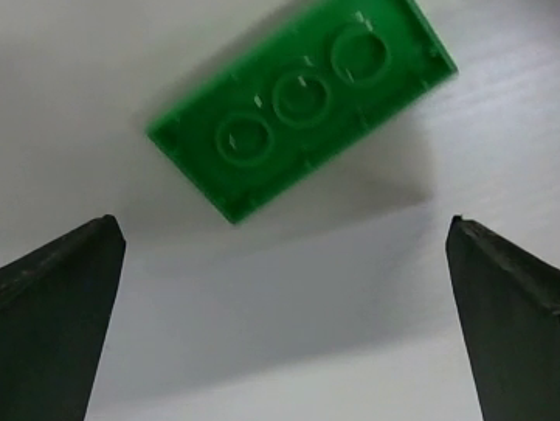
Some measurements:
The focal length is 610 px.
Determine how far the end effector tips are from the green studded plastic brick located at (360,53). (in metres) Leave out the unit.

0.047

